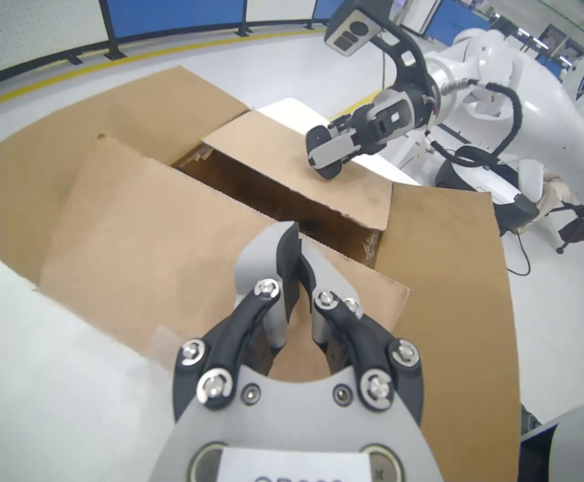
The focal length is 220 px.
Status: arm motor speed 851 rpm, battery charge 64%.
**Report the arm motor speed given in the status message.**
The arm motor speed is 851 rpm.

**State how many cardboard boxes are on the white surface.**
One box

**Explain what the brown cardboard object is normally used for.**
It is normally used for packing, storing or shipping items.

**I'm trying to tell which is farther from the camera, the spot seen at (293, 466) or the surface at (265, 87).**
the surface at (265, 87)

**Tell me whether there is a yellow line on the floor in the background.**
Yes, there is

